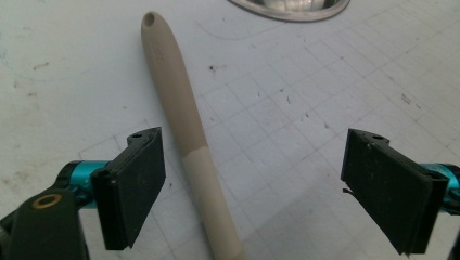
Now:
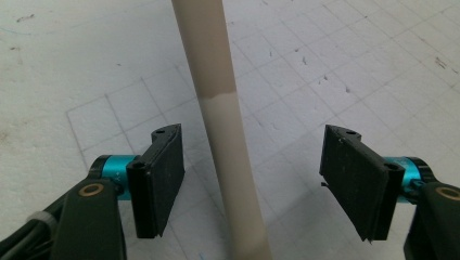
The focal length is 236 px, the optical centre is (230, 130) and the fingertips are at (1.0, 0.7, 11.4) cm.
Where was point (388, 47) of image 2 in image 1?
[361, 85]
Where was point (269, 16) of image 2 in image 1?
[257, 59]
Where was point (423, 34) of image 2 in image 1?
[391, 72]
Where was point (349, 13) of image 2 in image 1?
[327, 54]
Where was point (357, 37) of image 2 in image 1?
[334, 76]
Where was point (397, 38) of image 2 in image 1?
[369, 77]
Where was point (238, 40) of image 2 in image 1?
[230, 82]
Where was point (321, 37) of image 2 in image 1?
[303, 77]
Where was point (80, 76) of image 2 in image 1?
[91, 119]
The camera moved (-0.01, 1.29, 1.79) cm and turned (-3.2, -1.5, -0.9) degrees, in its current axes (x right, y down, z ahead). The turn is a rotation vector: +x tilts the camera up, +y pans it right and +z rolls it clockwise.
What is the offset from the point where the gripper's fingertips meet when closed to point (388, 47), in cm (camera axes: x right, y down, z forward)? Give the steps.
Match in image 1: (361, 85)
Lens distortion: small
Corrected for the turn = (361, 85) rotated by (3.2, 1.5, 0.9) degrees = (372, 73)
Shift in y = 73 - 47 = 26 px
Pixels from centre = 73 - 130 = -57 px
Depth = (focal length × move down - pixels from centre × move ahead) / shift = (236 × 1.29 - (-57) × 1.79) / 26 = (304.44 - (-102.03)) / 26 = 406.47 / 26 = 15.6 cm
Right of the camera ≈ 10.6 cm
Down from the camera ≈ -5.5 cm
Offset = (right, down, depth) - fingertips = (10.6, -5.5, 15.6) - (1.0, 0.7, 11.4) = (9.6, -6.2, 4.2) cm
If I closed now, would that point be between the fingertips? no
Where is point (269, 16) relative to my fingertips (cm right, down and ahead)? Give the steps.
Match in image 1: (257, 59)
Lens distortion: small
Corrected for the turn = (257, 59) rotated by (3.2, 1.5, 0.9) degrees = (265, 45)
Shift in y = 45 - 16 = 29 px
Pixels from centre = 45 - 130 = -85 px
Depth = (focal length × move down - pixels from centre × move ahead) / shift = (236 × 1.29 - (-85) × 1.79) / 29 = (304.44 - (-152.15)) / 29 = 456.59 / 29 = 15.7 cm
Right of the camera = (x - centre x) × depth / focal length = (269 - 230) × 15.7 / 236 = 2.6 cm
Down from the camera = (y - centre y) × depth / focal length = (16 - 130) × 15.7 / 236 = -7.6 cm
Offset = (right, down, depth) - fingertips = (2.6, -7.6, 15.7) - (1.0, 0.7, 11.4) = (1.6, -8.3, 4.3) cm
If I closed now, would that point be between the fingertips? no
